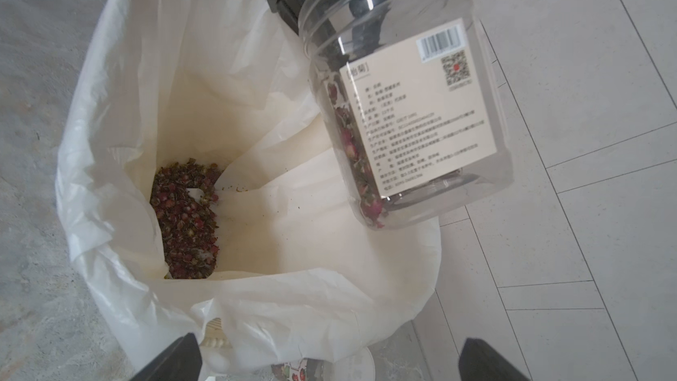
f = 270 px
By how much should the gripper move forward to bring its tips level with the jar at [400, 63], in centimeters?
Along the tool axis, the jar at [400, 63] sits beyond the tool tip by 6.5 cm.

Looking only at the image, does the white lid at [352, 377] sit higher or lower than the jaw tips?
In the image, the white lid at [352, 377] appears lower than the jaw tips.

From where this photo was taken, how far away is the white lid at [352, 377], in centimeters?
Measured from the camera, the white lid at [352, 377] is 30.0 cm away.

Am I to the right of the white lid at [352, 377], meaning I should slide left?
no

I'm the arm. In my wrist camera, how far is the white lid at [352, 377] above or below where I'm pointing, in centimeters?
In the gripper's frame, the white lid at [352, 377] sits relative to its pointing line, up or down, at 21.3 cm down.

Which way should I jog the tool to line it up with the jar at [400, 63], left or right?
Compared with the jaws, the jar at [400, 63] is off to the right.

